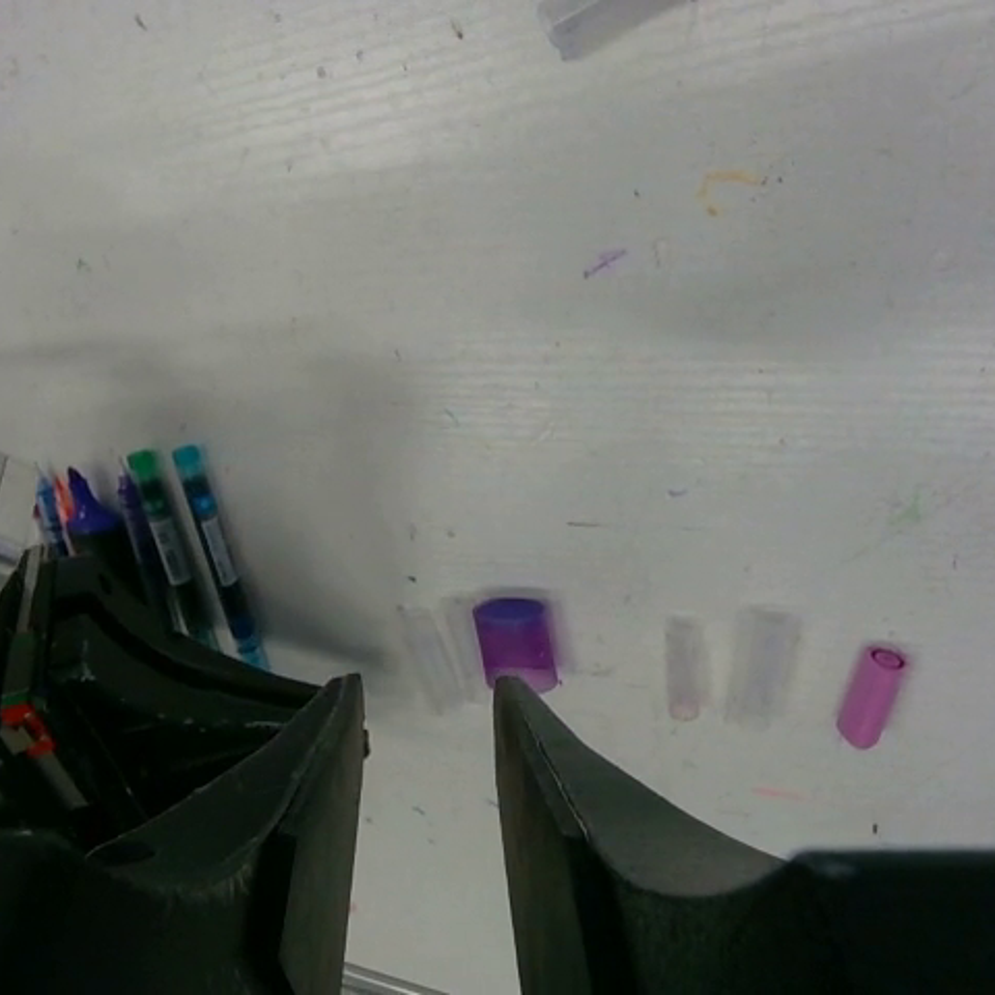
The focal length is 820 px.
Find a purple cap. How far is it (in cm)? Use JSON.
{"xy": [515, 647], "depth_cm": 28.5}
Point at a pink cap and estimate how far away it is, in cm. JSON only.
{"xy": [879, 668], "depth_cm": 23.9}
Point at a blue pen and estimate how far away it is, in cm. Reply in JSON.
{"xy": [189, 461], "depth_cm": 32.3}
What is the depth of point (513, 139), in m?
0.223
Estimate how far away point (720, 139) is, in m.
0.203
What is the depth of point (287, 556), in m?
0.328
